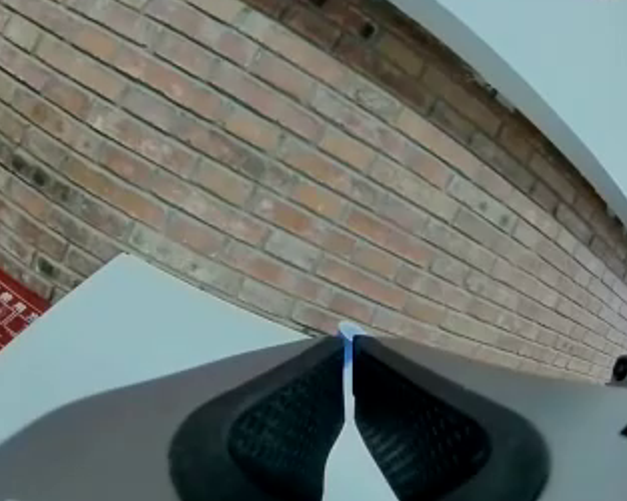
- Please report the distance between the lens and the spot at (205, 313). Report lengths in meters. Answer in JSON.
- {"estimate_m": 0.580}
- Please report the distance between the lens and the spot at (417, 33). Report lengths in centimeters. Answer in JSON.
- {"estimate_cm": 51.8}
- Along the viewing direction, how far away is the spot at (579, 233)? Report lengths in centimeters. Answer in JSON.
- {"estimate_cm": 77.0}
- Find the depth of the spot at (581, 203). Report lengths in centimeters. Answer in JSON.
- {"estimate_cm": 73.4}
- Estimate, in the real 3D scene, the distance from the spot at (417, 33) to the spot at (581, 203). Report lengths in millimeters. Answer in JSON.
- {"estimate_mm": 745}
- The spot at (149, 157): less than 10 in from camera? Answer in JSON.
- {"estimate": false}
